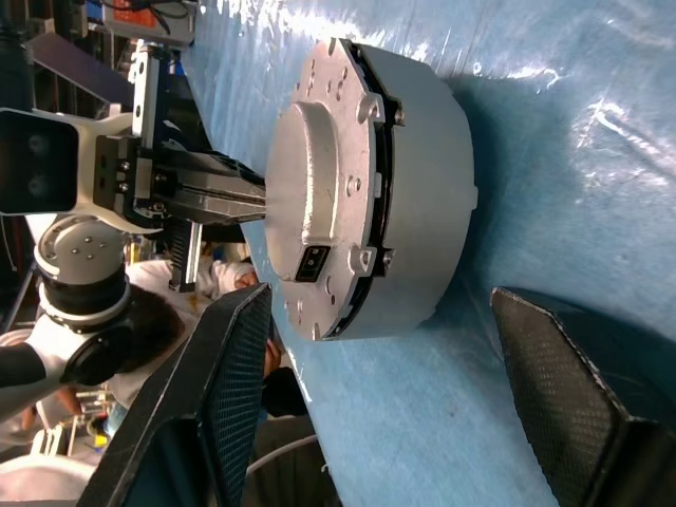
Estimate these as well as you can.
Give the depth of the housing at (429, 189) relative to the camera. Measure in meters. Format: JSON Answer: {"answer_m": 0.096}
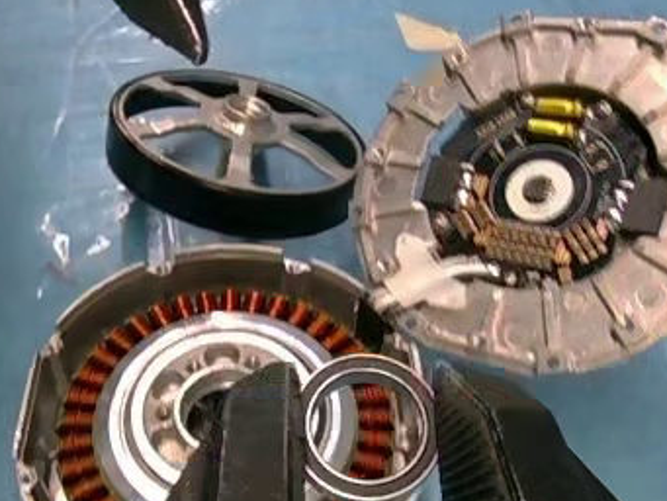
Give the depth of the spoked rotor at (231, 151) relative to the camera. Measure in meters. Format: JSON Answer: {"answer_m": 0.232}
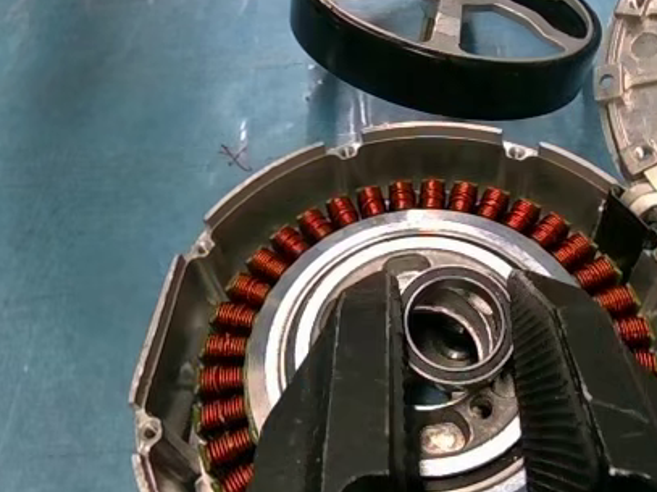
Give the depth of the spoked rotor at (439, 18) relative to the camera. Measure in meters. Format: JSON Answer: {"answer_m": 0.155}
